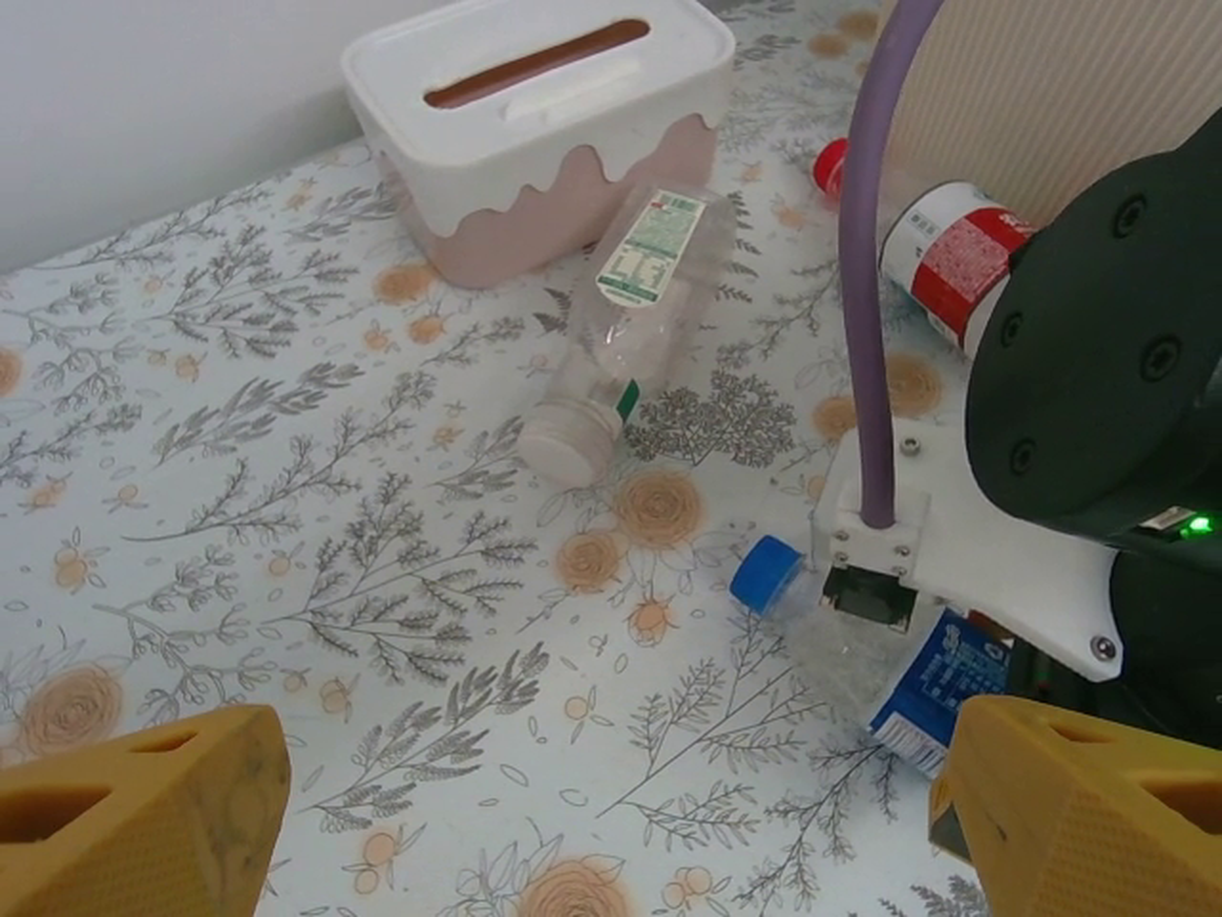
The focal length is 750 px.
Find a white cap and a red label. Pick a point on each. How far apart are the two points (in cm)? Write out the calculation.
White cap: pixel (568, 444), depth ≈ 32.4 cm
Red label: pixel (942, 245), depth ≈ 35.8 cm
Offset in the image plane ≈ 20.2 cm
Depth offset = 35.8 − 32.4 = 3.4 cm
Distance = √(offset in the image plane² + depth offset²) = √(20.2² + 3.4²) = 20.5 cm
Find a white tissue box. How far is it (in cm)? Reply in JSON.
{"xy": [535, 115], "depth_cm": 36.4}
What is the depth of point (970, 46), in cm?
36.0
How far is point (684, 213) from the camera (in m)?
0.37
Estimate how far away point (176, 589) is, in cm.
33.5
